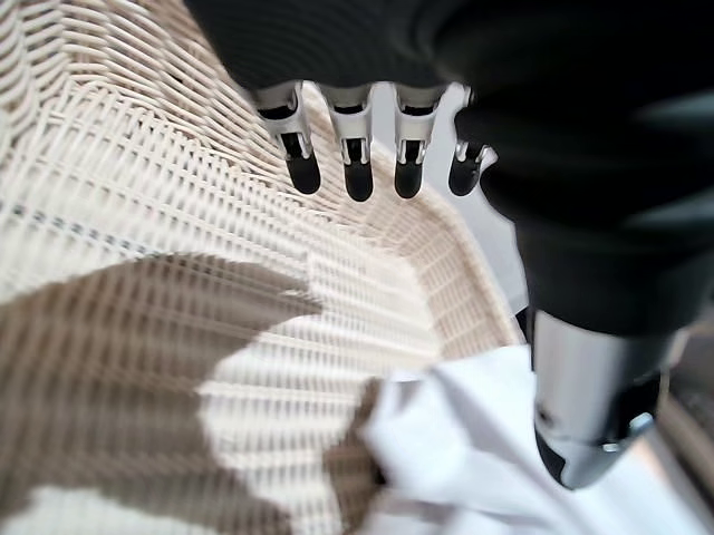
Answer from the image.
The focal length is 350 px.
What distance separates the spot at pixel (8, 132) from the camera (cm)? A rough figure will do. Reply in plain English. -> Its depth is about 13 cm.
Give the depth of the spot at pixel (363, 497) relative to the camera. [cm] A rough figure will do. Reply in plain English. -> It's roughly 16 cm from the lens.
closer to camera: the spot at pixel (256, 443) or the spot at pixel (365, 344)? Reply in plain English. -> The spot at pixel (256, 443) is closer.
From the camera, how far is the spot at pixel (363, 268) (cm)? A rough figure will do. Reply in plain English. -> Its depth is about 27 cm.
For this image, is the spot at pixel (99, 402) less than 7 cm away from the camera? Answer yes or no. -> No.
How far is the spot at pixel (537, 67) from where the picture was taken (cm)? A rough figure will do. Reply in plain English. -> About 5 cm.
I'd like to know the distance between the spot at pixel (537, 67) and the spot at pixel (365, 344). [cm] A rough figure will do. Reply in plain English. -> 19 cm or so.
